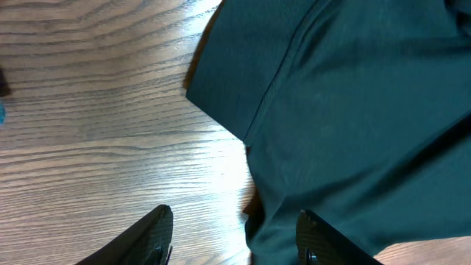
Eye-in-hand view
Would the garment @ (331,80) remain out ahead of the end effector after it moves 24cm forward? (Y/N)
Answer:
N
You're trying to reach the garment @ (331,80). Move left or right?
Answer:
right
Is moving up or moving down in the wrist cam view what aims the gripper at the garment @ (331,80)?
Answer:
up
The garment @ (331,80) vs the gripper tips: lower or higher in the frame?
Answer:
higher
